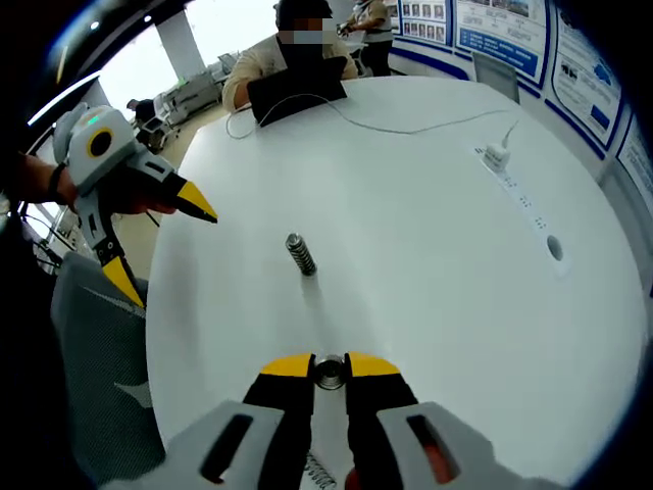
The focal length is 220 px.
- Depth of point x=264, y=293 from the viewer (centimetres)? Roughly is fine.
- roughly 21 cm
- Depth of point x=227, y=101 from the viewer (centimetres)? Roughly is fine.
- roughly 47 cm
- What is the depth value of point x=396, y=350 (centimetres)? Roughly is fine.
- roughly 17 cm
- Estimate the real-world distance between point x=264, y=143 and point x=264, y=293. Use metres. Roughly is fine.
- roughly 0.30 m
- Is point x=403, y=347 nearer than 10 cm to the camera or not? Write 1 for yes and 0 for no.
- 0
